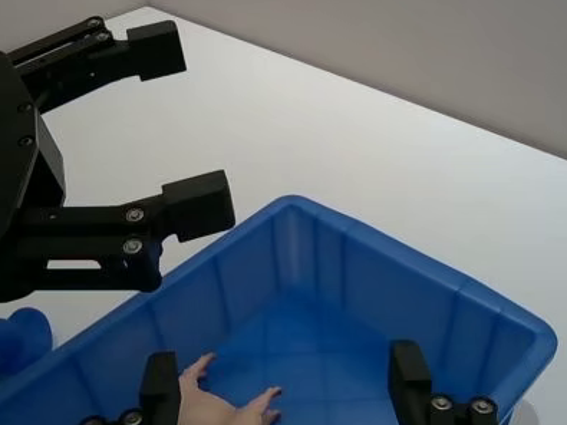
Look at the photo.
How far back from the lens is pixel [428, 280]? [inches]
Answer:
Depth: 12.0 inches.
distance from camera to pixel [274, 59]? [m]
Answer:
Close to 0.690 metres.
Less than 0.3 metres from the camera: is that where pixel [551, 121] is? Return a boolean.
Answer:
False
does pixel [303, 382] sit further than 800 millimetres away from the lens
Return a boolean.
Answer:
False
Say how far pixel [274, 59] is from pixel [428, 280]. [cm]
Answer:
Approximately 45.3 centimetres.
